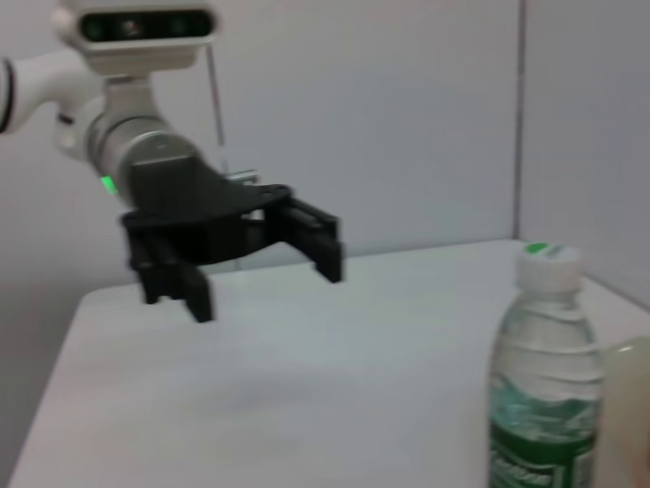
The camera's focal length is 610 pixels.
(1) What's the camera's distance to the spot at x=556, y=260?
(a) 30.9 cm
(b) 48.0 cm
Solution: (a)
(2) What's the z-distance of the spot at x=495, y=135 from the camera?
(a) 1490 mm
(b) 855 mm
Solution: (b)
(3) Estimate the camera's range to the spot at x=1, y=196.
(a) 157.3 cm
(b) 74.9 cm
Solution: (b)
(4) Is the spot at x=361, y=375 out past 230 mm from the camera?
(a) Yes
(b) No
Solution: (a)
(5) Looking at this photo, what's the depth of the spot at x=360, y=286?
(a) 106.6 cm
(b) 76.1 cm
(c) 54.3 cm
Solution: (b)
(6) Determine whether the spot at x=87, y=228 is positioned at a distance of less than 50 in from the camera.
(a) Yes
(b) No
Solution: (a)
